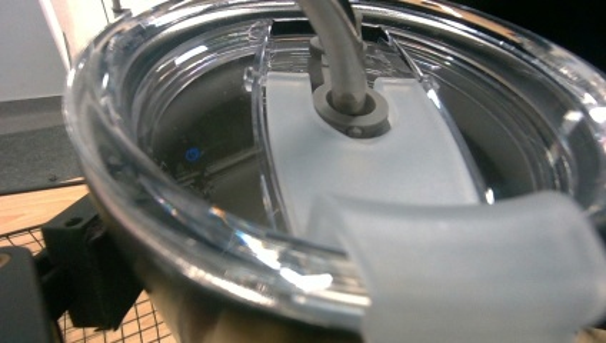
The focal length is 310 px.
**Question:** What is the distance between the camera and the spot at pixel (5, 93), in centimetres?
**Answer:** around 129.3 centimetres

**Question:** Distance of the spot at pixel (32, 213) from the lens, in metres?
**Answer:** around 0.344 metres

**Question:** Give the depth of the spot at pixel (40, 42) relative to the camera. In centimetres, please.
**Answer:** around 125.8 centimetres

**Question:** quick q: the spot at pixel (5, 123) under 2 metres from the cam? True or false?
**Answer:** true

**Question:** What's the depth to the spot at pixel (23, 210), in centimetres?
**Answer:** around 34.4 centimetres

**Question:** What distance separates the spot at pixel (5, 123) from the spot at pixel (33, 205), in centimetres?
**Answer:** around 136.7 centimetres

